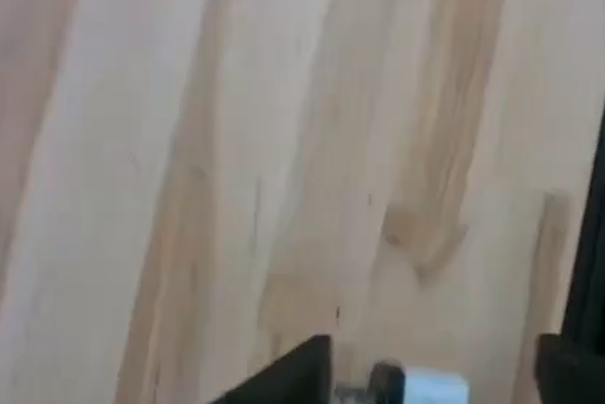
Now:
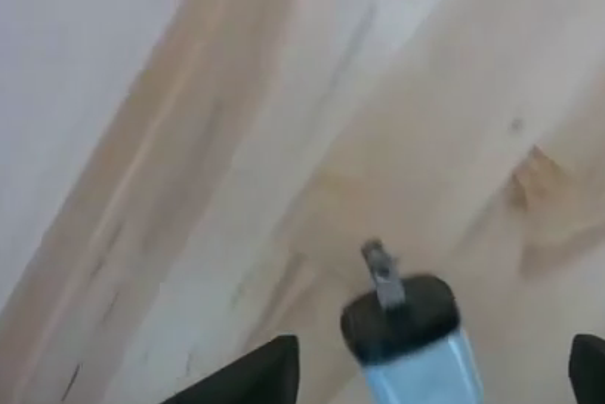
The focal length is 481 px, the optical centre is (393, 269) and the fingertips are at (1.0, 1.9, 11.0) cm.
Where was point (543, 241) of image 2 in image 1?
[424, 259]
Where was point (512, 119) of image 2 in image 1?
[367, 197]
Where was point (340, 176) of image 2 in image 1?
[282, 274]
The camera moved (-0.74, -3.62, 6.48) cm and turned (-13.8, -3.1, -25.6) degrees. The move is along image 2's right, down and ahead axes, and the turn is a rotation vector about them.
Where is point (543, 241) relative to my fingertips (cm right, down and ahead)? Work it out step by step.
In image 1: (424, 259)
Lens distortion: small
Without the rotation = (424, 259) rotated by (13.8, 3.1, 25.6) degrees = (478, 165)
Shift in y = 165 - 241 = -76 px
Pixels from centre = 165 - 269 = -104 px
Depth = (focal length × move down - pixels from centre × move ahead) / shift = (481 × (-3.62) - (-104) × 6.48) / (-76) = (-1741.22 - (-673.92)) / (-76) = -1067.3 / (-76) = 14.0 cm
Right of the camera = (x - centre x) × depth / focal length = (543 - 393) × 14.0 / 481 = 4.4 cm
Down from the camera = (y - centre y) × depth / focal length = (241 - 269) × 14.0 / 481 = -0.8 cm
From the fingertips = (right, down, depth) - fingertips = (4.4, -0.8, 14.0) - (1.0, 1.9, 11.0) = (3.4, -2.7, 3.0) cm
If I closed now, would that point be between the fingertips? no
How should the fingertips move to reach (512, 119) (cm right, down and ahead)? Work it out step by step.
In image 1: (367, 197)
Lens distortion: small
Without the rotation = (367, 197) rotated by (13.8, 3.1, 25.6) degrees = (454, 77)
Shift in x = 454 - 512 = -58 px
Pixels from centre = 454 - 393 = 61 px
Depth = (focal length × move right - pixels from centre × move ahead) / shift = (481 × (-0.74) - 61 × 6.48) / (-58) = (-355.94 - 395.28) / (-58) = -751.22 / (-58) = 13.0 cm
Right of the camera = (x - centre x) × depth / focal length = (512 - 393) × 13.0 / 481 = 3.2 cm
Down from the camera = (y - centre y) × depth / focal length = (119 - 269) × 13.0 / 481 = -4.1 cm
From the fingertips = (right, down, depth) - fingertips = (3.2, -4.1, 13.0) - (1.0, 1.9, 11.0) = (2.2, -6.0, 2.0) cm
If I closed now, would that point be between the fingertips? no
